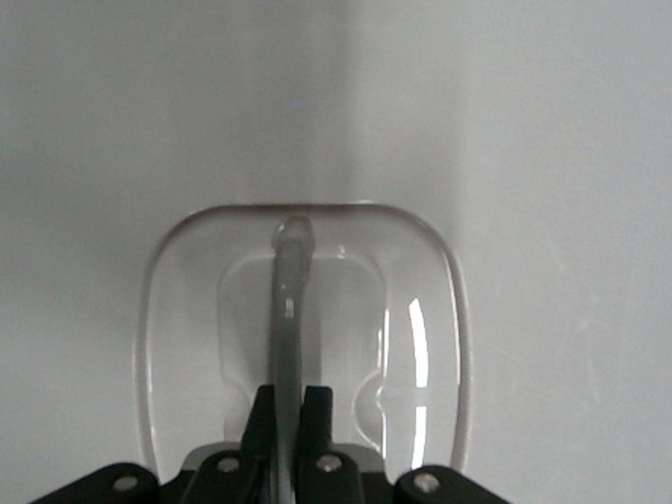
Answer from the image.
Question: What's the depth of the point at (597, 267) in this frame?
Answer: That's 7.8 inches.

Question: What's the range from the camera to the thin handle at (288, 311)?
Answer: 7.0 inches or so.

Question: what is distance of the point at (547, 15) to the camera
Answer: 6.9 inches.

Question: Is the point at (297, 450) located more distant from the camera compared to the point at (463, 196)?
Answer: no

